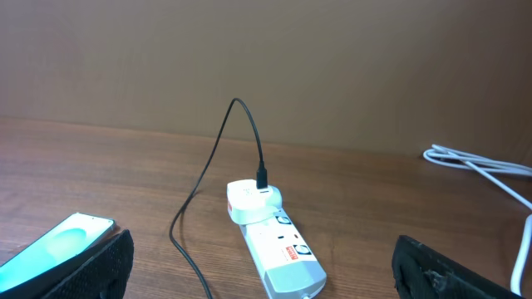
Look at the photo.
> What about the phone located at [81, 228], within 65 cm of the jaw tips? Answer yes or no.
yes
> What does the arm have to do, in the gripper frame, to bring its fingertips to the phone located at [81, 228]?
left 23.5 cm, down 16.6 cm and forward 19.7 cm
